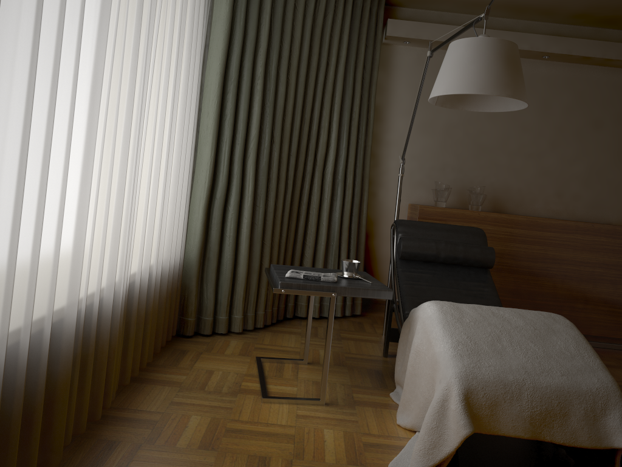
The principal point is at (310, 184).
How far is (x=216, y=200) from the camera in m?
3.17

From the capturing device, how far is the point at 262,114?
11.1 feet

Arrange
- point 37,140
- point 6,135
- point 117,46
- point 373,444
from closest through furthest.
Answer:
point 6,135, point 37,140, point 117,46, point 373,444

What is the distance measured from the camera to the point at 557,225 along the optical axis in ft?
12.8

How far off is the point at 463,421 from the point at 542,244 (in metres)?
2.49

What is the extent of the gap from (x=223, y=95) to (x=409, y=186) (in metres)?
1.85

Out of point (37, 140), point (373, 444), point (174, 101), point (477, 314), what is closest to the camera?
point (37, 140)

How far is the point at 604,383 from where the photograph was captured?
6.07 feet

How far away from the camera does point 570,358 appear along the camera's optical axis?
196 cm

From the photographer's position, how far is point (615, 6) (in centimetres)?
388

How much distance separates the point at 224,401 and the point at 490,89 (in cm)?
174

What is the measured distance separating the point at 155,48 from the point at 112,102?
0.48 m

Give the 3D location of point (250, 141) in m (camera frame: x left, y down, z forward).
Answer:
(0.37, -0.26, 3.29)

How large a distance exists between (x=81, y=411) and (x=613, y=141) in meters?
4.26

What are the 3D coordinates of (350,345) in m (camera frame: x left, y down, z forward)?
(-0.25, 0.99, 3.32)

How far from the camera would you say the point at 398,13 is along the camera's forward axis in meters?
4.36

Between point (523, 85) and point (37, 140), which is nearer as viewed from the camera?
point (37, 140)

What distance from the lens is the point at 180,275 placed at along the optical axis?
300 centimetres

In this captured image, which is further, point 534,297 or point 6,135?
point 534,297

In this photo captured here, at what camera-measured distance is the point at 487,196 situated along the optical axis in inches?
171

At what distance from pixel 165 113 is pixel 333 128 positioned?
5.58ft

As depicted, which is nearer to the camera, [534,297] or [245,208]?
[245,208]

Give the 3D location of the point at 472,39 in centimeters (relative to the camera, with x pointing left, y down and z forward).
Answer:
(-72, -64, 238)
